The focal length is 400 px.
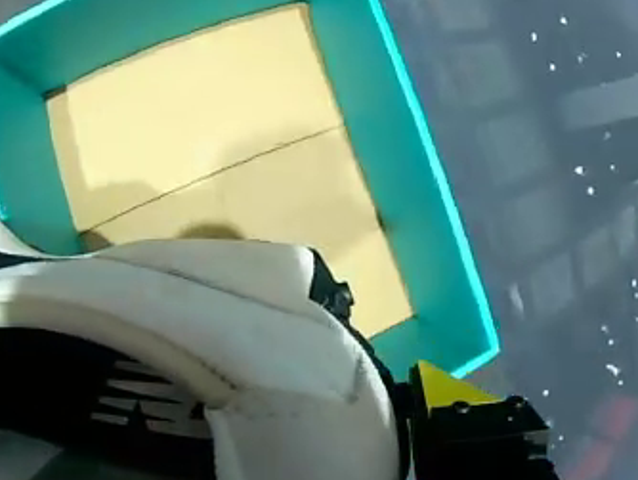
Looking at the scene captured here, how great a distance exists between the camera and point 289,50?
370 mm

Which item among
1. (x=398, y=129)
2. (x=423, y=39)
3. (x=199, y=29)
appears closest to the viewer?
(x=398, y=129)

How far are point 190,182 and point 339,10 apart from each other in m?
0.20

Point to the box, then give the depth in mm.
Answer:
(379,85), 290 mm

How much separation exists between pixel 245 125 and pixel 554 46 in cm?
43.3

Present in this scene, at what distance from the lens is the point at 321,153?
15.14 inches

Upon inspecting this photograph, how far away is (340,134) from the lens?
1.273 feet

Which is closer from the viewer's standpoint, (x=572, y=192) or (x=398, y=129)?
(x=398, y=129)

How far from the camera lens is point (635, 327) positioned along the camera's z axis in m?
0.52

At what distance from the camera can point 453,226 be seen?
0.894ft

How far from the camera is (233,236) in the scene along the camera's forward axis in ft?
1.22

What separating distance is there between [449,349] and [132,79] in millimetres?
379

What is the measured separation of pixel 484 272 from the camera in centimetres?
44.1

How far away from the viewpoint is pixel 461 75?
41.9 cm

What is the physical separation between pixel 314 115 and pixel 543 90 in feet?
1.03

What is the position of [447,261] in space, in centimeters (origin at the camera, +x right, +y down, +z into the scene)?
(9.8, 1.7, 30.0)

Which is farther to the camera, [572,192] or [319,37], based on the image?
[572,192]

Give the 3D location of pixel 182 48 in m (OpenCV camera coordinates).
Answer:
(-0.139, -0.181, 0.349)
